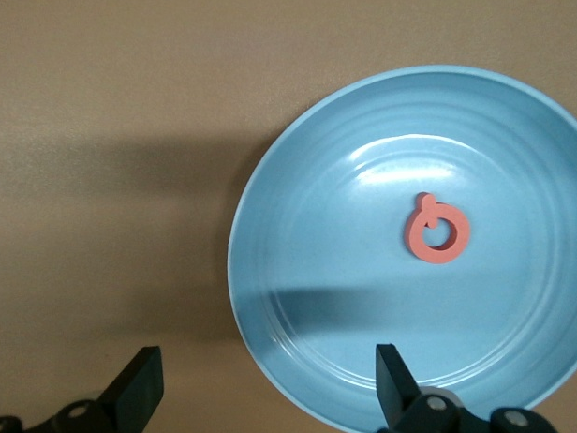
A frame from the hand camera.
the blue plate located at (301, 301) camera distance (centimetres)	20
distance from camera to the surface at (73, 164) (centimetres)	20
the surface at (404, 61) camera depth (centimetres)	19
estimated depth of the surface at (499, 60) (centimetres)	18
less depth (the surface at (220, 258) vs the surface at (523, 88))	surface at (523, 88)
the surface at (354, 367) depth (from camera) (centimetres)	21
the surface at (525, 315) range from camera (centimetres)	20
